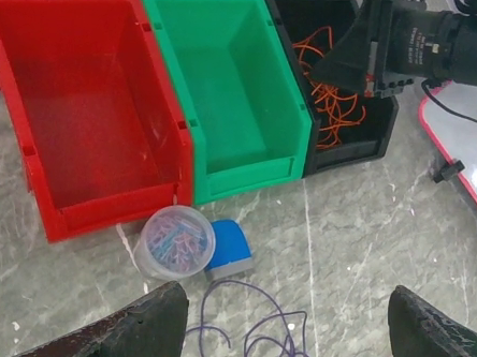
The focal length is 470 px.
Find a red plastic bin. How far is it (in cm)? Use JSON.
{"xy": [80, 74], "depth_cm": 42.3}
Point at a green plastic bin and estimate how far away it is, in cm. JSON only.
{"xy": [231, 76], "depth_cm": 50.0}
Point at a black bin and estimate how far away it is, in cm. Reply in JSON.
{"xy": [304, 12], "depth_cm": 49.5}
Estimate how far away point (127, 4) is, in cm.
38.1
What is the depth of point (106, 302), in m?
0.391
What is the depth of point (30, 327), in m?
0.360
